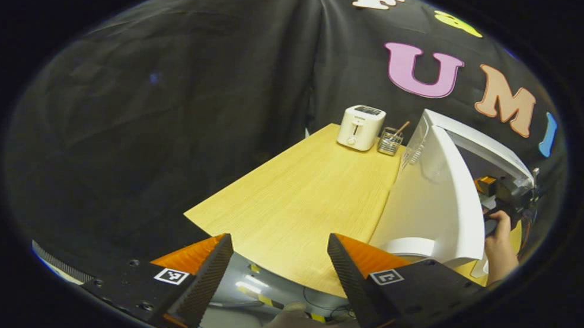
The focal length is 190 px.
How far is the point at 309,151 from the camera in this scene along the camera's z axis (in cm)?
62.6

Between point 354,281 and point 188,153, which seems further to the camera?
point 188,153

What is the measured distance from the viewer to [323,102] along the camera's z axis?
0.84m

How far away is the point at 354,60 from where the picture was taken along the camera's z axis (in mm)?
670

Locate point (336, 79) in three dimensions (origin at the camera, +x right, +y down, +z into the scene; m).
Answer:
(0.202, -0.429, 0.755)

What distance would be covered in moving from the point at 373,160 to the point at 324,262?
1.444 ft

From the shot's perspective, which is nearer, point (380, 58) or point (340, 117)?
point (380, 58)

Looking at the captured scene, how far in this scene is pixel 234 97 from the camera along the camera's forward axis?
1.717 ft

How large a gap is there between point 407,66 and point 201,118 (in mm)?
789

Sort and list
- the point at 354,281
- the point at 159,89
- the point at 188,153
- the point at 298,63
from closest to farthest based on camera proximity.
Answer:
the point at 354,281, the point at 159,89, the point at 188,153, the point at 298,63

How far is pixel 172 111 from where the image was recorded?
384 millimetres

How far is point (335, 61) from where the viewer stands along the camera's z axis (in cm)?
70.6

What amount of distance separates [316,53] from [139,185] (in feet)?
2.91

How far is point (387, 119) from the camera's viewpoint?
29.20 inches

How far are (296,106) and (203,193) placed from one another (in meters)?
0.57

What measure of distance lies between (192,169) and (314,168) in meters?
0.37

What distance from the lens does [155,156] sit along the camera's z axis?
0.40 m

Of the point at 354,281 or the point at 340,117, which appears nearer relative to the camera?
the point at 354,281

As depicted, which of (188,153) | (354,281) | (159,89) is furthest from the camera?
(188,153)

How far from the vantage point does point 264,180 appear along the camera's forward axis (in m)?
0.48

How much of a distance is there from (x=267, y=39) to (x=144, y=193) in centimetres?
64.5

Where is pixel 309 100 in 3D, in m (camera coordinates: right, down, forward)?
(0.089, -0.350, 0.876)

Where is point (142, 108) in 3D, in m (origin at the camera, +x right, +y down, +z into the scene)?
(-0.334, -0.147, 0.312)
